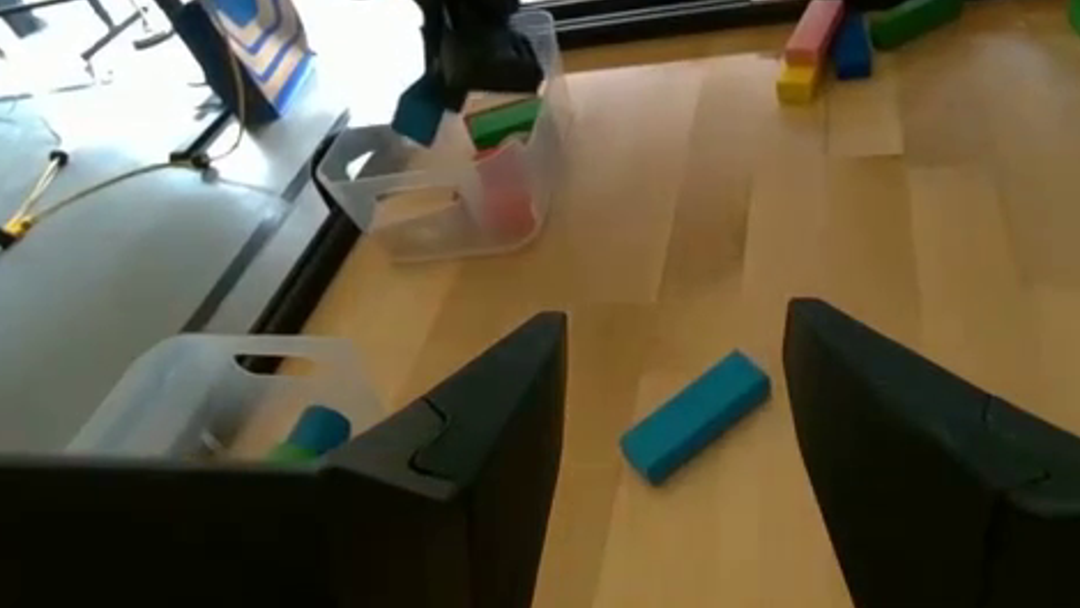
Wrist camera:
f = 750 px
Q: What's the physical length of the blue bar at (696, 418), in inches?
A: Estimated 3.0 in.
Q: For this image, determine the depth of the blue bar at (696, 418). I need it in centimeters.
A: About 35.2 cm from the camera.
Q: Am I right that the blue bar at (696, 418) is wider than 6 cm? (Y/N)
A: N
